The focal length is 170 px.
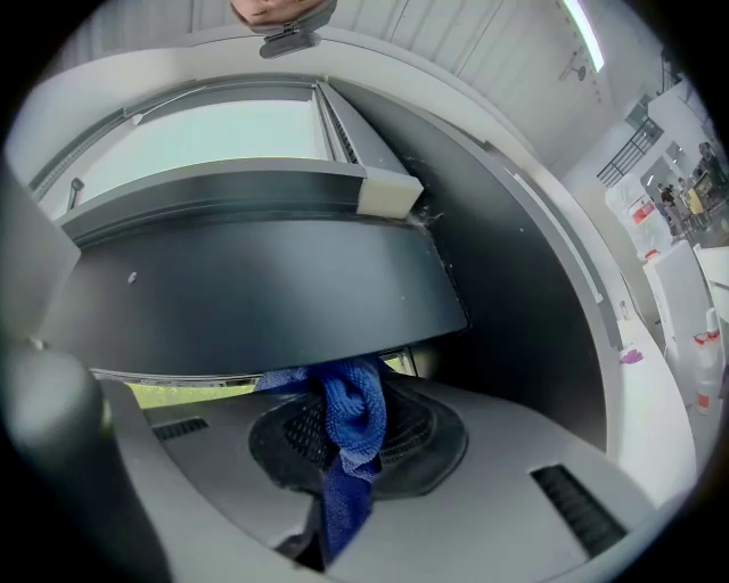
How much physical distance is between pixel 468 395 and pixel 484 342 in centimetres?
2.6

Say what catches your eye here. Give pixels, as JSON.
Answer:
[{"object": "blue cloth", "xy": [349, 411]}]

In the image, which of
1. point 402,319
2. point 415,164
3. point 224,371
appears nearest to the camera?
point 224,371

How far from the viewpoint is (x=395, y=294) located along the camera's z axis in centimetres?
7.3

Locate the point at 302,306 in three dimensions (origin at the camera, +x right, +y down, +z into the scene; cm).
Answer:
(-2.2, 0.7, 6.0)

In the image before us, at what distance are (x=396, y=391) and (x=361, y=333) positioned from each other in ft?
0.136

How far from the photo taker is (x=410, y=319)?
0.070 metres

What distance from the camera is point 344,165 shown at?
75 mm

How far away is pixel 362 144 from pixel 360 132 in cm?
2.5

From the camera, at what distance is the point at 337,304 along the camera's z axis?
6.4 centimetres

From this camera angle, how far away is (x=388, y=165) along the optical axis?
0.094m

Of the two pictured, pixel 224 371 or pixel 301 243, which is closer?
pixel 224 371

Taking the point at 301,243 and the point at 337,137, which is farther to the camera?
the point at 337,137

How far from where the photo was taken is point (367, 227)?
8.5 cm

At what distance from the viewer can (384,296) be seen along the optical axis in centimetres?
7.1

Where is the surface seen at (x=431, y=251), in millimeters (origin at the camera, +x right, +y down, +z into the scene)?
(37, -20, 90)

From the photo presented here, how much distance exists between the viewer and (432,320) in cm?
7.2
